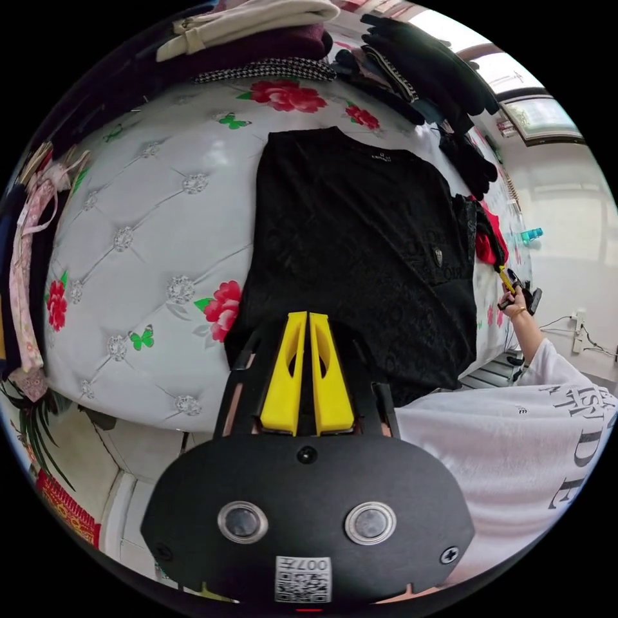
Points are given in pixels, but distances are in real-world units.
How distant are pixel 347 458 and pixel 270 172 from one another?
10.11 inches

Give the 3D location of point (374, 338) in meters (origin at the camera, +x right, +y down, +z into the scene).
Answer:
(0.088, 0.035, 0.238)

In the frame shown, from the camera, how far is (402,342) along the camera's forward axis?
9.99 inches

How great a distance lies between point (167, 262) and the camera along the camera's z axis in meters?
0.162

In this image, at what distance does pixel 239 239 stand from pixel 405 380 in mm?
316

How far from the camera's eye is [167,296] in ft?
0.544

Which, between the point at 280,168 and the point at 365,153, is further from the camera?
the point at 365,153

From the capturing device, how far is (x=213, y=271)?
0.595 feet

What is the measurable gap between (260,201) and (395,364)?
289mm

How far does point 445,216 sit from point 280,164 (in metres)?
0.330

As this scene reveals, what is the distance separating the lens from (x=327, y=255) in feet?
0.714

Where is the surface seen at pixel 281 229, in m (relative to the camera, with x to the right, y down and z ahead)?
(-0.034, -0.097, 0.196)

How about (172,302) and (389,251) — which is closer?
(172,302)

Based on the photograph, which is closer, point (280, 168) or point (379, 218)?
point (280, 168)

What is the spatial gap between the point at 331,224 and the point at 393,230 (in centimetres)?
10.6

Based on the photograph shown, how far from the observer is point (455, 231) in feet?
0.952

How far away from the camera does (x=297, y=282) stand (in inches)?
8.21

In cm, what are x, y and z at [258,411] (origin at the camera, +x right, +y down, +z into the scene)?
(-2.0, 3.8, 6.2)

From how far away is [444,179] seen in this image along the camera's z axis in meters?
0.269

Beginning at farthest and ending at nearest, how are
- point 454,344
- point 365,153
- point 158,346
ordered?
1. point 454,344
2. point 365,153
3. point 158,346

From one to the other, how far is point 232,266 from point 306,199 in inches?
4.78

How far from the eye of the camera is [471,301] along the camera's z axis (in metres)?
0.312

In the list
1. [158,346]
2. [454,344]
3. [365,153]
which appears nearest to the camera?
[158,346]
